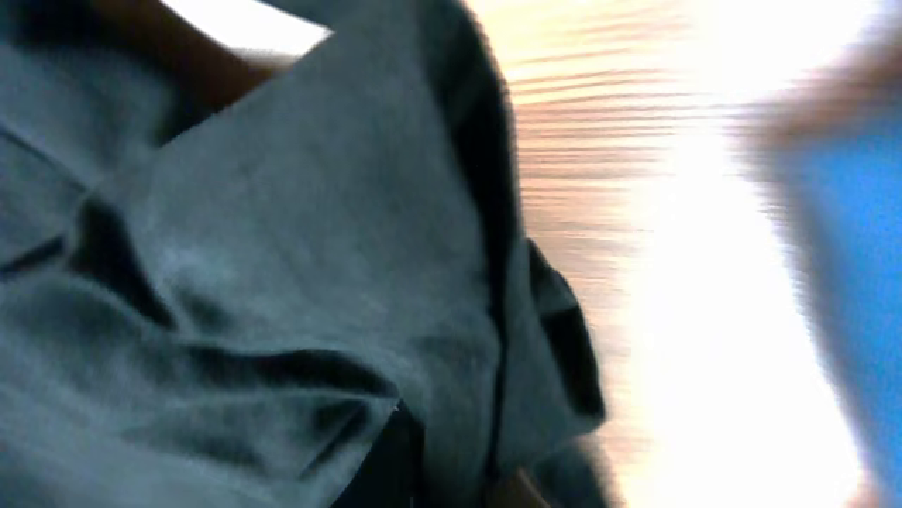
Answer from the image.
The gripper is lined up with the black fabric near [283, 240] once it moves 0.046 meters to the left and 0.021 meters up.
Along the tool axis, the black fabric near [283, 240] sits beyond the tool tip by 0.045 meters.
